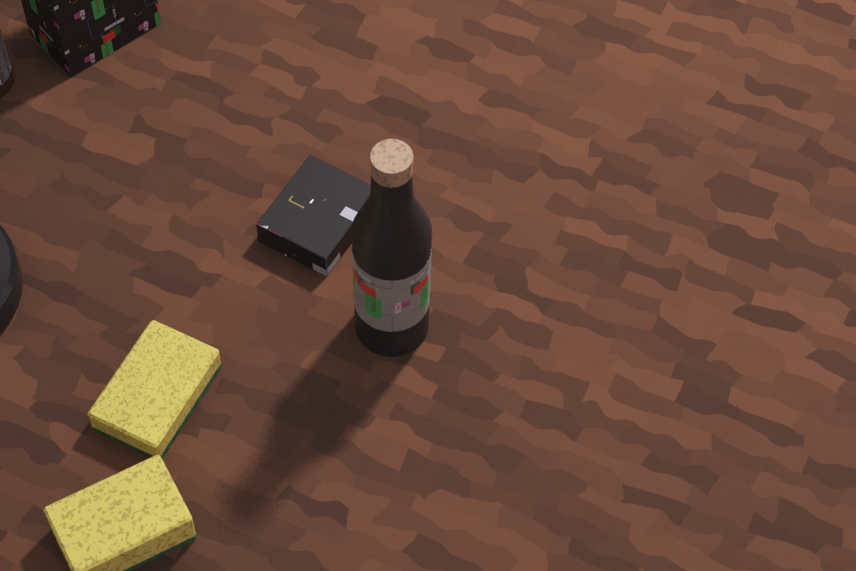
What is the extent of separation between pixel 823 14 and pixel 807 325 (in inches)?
13.20

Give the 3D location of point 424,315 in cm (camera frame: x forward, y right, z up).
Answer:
(137.1, -0.2, -2.4)

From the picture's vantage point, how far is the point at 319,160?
146.3cm

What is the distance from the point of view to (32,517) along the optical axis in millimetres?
1317

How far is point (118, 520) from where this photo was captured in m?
1.275

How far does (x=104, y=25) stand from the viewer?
1522 millimetres

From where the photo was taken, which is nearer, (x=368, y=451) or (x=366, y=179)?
(x=368, y=451)

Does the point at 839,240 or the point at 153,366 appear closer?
the point at 153,366

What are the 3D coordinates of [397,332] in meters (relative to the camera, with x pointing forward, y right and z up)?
(1.364, -0.024, -0.037)

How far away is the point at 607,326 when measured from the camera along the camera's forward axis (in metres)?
1.415

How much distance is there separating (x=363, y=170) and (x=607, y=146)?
21.3cm

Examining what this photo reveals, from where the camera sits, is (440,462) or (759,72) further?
(759,72)

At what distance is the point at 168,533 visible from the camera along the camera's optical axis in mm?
1277

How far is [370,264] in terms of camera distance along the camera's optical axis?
128.7 cm

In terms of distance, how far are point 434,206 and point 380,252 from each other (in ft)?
0.686

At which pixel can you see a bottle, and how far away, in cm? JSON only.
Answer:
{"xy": [391, 257], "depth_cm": 127.5}

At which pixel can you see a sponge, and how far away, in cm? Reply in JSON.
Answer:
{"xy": [155, 390], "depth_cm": 134.6}

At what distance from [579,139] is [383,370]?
0.285m

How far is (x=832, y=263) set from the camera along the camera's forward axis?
1451 mm
